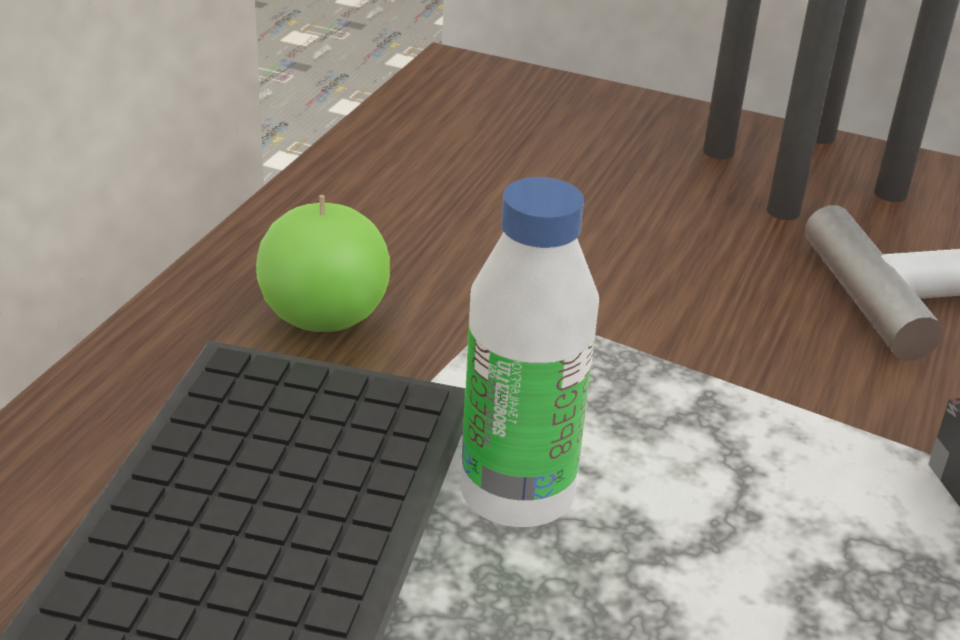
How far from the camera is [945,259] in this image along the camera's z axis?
0.700 metres

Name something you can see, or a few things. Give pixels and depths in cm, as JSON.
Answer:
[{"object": "bottle", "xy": [529, 359], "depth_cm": 50.4}]

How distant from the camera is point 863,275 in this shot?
688 mm

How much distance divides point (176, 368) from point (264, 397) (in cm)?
6.6

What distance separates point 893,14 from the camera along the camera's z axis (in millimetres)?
869

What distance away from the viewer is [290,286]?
626 mm

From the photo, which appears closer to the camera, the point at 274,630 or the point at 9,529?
the point at 274,630

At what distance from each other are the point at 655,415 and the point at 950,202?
11.71 inches

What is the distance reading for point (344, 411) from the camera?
584 mm

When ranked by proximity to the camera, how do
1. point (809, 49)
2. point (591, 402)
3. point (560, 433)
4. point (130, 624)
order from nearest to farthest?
point (130, 624), point (560, 433), point (591, 402), point (809, 49)

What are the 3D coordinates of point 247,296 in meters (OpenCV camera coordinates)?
(-0.120, -0.012, 0.684)

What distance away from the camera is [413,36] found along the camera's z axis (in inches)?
111.29

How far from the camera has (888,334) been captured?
0.660 meters

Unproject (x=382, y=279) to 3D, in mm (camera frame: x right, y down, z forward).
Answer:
(-47, -20, 644)

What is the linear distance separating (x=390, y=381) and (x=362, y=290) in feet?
0.176

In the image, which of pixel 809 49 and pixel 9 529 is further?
pixel 809 49

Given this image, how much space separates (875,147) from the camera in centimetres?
85.9

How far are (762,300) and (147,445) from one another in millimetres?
330
